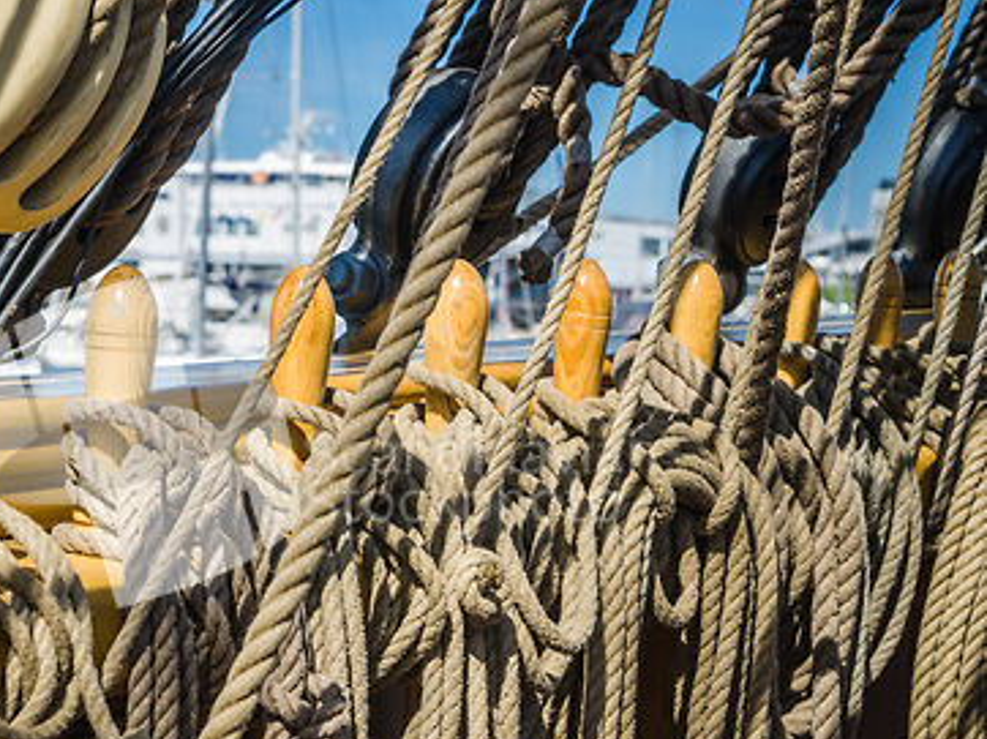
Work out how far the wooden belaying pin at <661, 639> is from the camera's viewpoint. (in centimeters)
151.4 centimeters, roughly.
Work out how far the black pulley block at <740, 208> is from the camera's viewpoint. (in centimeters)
182.4 centimeters, roughly.
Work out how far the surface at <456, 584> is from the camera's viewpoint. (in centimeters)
121.2 centimeters, roughly.
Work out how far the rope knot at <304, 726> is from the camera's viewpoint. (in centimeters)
111.6 centimeters, roughly.
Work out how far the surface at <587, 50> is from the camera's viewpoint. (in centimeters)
153.7 centimeters, roughly.
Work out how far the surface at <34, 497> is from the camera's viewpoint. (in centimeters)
123.2 centimeters, roughly.
